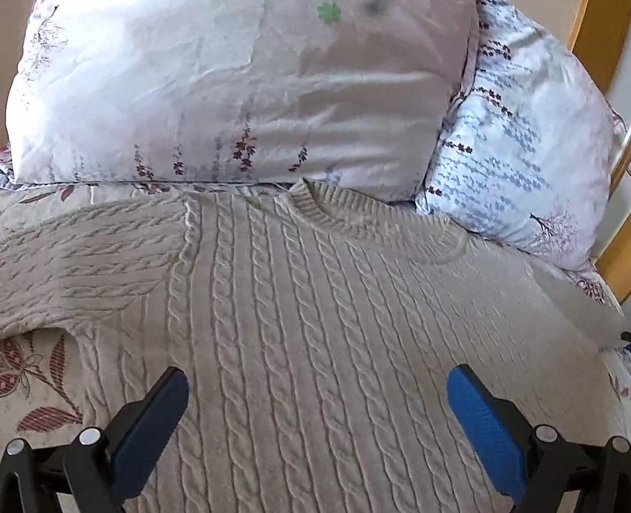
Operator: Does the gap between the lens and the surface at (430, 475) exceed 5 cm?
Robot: yes
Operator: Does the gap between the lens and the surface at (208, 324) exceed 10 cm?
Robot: yes
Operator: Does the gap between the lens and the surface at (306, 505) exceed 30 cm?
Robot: no
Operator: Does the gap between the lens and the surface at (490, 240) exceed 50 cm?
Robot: no
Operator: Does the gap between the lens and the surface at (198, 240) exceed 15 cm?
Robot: yes
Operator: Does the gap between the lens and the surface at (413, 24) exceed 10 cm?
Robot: yes
